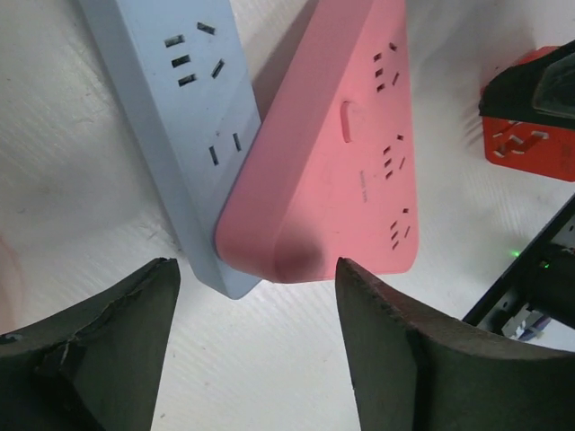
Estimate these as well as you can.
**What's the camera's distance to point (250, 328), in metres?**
About 0.227 m.

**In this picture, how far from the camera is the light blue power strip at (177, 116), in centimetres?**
About 12.9 cm.

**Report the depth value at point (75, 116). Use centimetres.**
About 14.3 cm.

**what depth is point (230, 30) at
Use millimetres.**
About 137 mm.

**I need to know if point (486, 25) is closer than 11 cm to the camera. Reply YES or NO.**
NO.

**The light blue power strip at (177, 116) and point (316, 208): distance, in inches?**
About 2.4 in.

